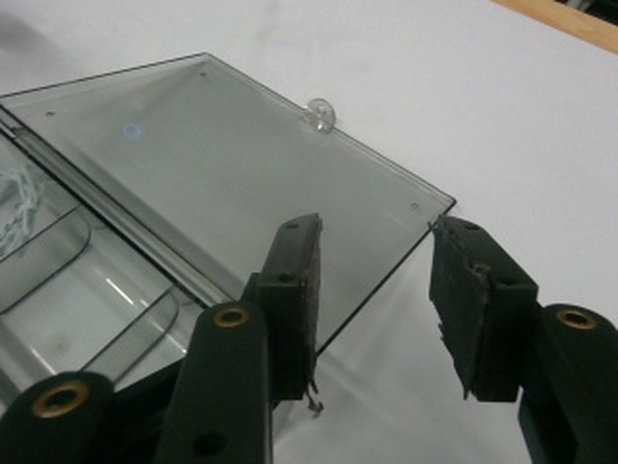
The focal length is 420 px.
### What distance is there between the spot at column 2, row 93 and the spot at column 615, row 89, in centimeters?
38.4 centimeters

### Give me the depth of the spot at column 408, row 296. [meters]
0.187 meters

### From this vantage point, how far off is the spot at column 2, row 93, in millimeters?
257 millimeters

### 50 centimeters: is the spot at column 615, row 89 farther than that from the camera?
no

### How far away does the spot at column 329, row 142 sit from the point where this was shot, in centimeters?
23.7 centimeters

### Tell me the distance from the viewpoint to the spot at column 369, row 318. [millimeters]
182 millimeters

